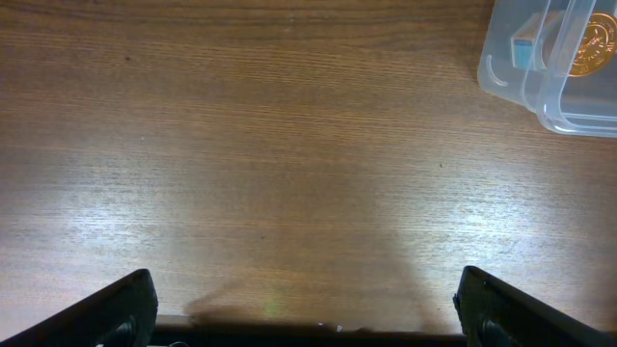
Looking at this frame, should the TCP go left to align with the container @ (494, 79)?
no

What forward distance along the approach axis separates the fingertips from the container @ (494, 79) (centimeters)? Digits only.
18.0

